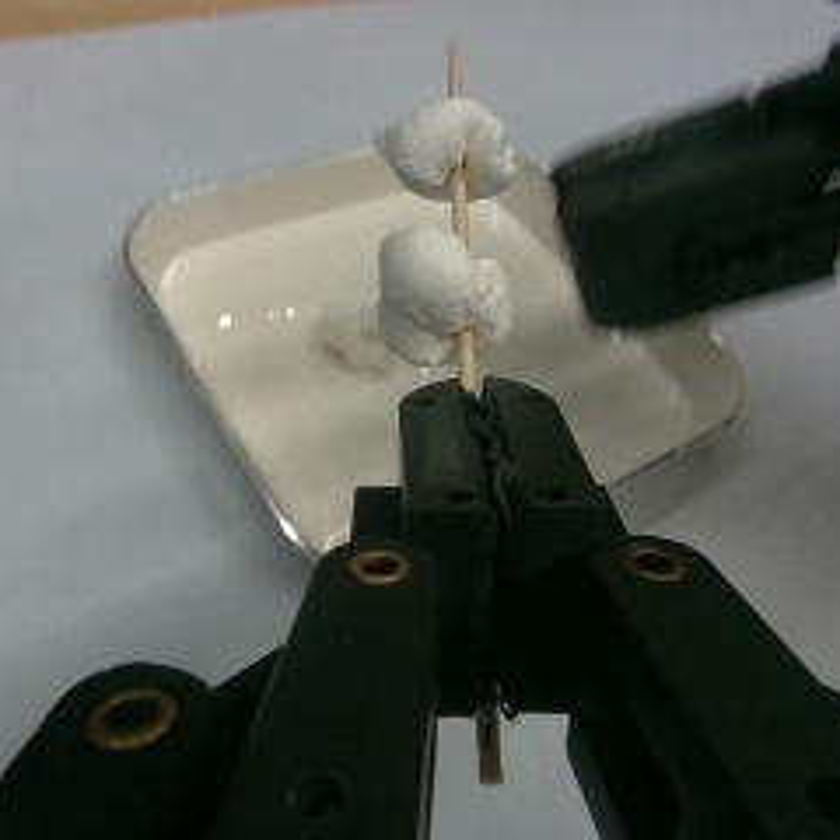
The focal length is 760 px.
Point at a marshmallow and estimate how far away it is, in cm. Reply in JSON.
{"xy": [442, 138], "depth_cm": 12.2}
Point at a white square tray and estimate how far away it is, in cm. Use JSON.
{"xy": [253, 250], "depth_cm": 25.4}
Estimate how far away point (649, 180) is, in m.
0.121
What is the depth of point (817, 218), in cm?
11.2
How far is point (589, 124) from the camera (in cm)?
34.2
